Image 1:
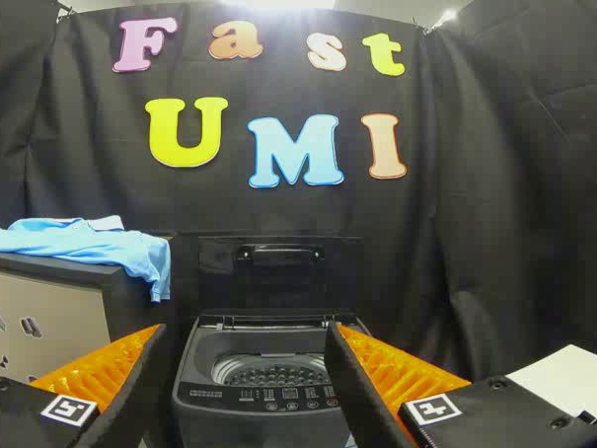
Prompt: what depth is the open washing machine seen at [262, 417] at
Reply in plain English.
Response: 426 mm.

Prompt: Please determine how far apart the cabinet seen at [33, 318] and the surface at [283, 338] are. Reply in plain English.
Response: Somewhere around 493 mm.

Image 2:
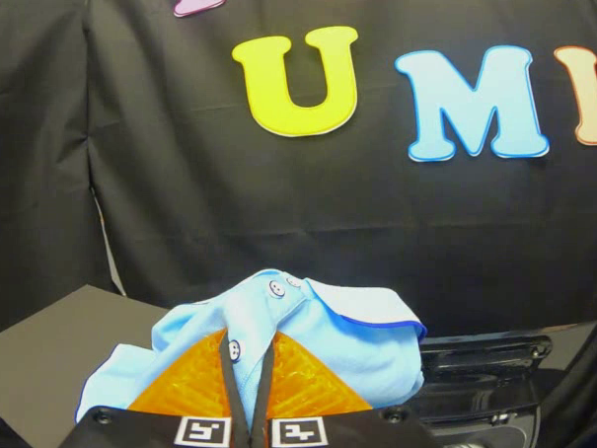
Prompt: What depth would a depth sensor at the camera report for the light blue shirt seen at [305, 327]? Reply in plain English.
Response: 146 mm.

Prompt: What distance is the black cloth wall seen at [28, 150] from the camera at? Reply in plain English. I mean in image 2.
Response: 600 mm or so.

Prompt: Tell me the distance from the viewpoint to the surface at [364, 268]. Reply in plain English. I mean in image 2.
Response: Approximately 838 mm.

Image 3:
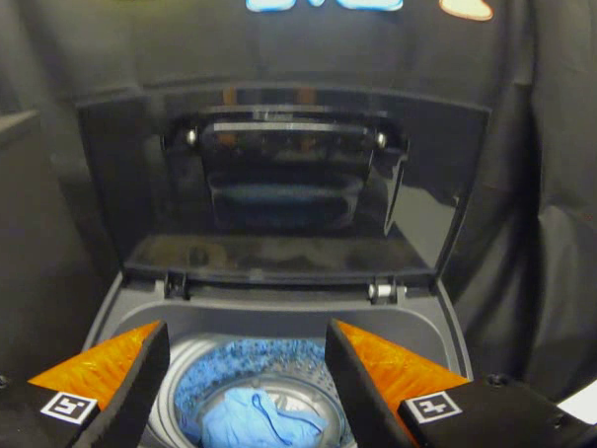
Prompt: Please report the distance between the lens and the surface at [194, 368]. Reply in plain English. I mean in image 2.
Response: About 101 mm.

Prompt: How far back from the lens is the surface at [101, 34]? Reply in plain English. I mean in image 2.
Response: 667 mm.

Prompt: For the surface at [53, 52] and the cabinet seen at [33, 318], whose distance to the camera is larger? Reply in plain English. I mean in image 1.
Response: I'd go with the surface at [53, 52].

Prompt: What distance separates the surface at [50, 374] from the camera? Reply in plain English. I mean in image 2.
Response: About 259 mm from the camera.

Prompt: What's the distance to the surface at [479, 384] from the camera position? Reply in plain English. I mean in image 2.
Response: Estimated at 301 mm.

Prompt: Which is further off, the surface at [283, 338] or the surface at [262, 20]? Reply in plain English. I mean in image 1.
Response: It's the surface at [262, 20].

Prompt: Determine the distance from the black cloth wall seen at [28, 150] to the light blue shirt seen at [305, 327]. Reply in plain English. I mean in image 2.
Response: It's about 870 mm.

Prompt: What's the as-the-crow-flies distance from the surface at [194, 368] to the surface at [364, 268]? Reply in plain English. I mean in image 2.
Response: The distance is about 770 mm.

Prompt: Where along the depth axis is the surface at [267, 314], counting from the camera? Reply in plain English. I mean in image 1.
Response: I'd estimate 688 mm.

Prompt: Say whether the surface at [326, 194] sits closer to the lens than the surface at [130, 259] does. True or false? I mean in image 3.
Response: true

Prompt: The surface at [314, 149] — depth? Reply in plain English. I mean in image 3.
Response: I'd say 248 mm.

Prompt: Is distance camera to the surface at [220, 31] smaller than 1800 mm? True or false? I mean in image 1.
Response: true

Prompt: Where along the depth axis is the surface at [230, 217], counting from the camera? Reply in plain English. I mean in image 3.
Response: Estimated at 292 mm.

